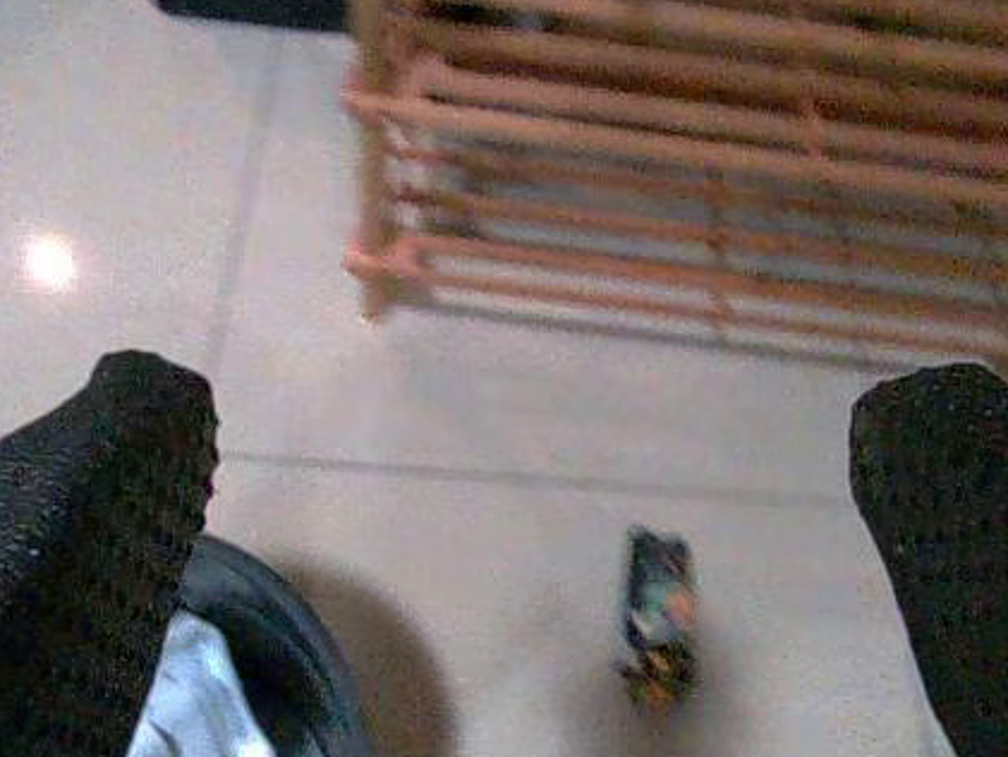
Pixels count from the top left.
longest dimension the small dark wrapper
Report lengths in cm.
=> I'd say 11.6 centimetres.
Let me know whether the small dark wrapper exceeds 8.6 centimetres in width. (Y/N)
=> N
